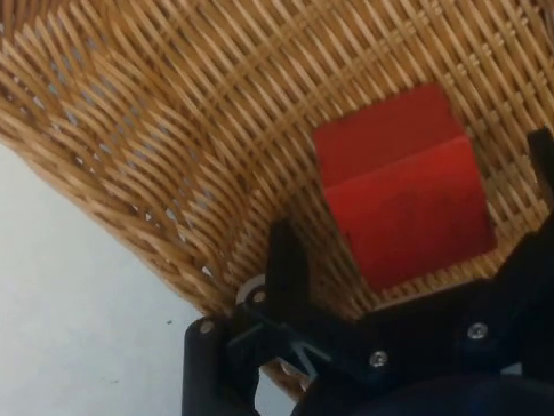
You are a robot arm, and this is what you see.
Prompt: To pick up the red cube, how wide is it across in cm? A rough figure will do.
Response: That'd be about 5 cm.

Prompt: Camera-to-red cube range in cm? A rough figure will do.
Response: The red cube sits about 23 cm away.

